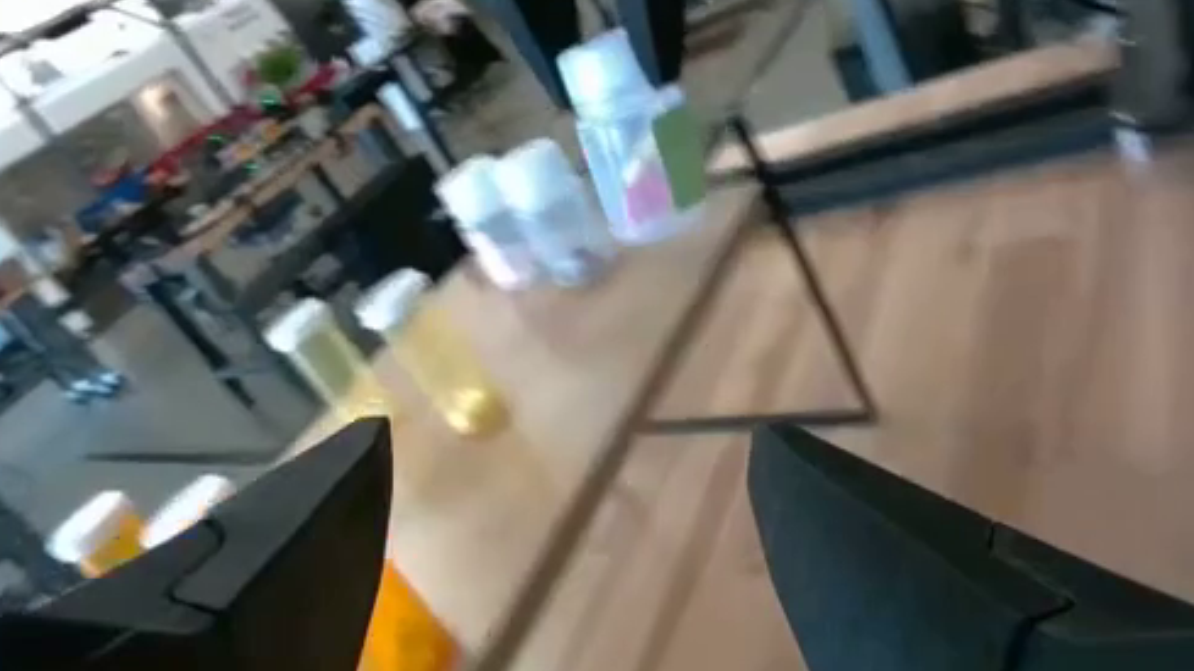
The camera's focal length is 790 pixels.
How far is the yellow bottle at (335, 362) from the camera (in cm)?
35.2
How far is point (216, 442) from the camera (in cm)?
366.4
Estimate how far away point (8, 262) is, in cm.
459.1
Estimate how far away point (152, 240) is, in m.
3.618
